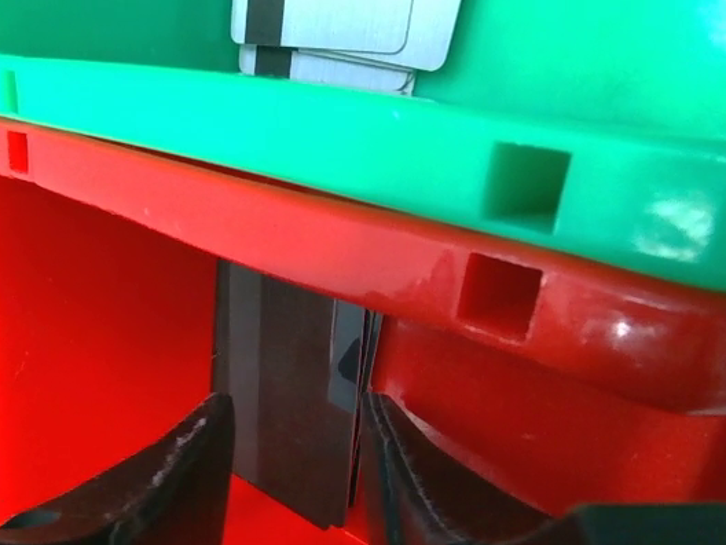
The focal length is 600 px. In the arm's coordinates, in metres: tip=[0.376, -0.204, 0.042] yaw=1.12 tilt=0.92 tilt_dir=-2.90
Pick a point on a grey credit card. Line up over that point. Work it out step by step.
Grey credit card: at (312, 22)
Spot straight below the gripper: (345, 391)
Gap right in the image ≈ -0.005 m
Gap up in the image ≈ 0.092 m
Image right, in the arm's axes = (cos(yaw), sin(yaw)) = (cos(1.12), sin(1.12)) = (0.436, 0.900)
Image up, in the arm's axes = (-sin(yaw), cos(yaw)) = (-0.900, 0.436)
Move = gap right × image right + gap up × image up = -0.005 × (0.436, 0.900) + 0.092 × (-0.900, 0.436) = (-0.085, 0.036) m
Target = tip + move = (0.376, -0.204) + (-0.085, 0.036) = (0.291, -0.168) m
Length of the move = √((-0.085)² + 0.036²) = 0.092 m
Lined up to begin with (within 0.02 m)? 0.092 ≥ 0.02, so no
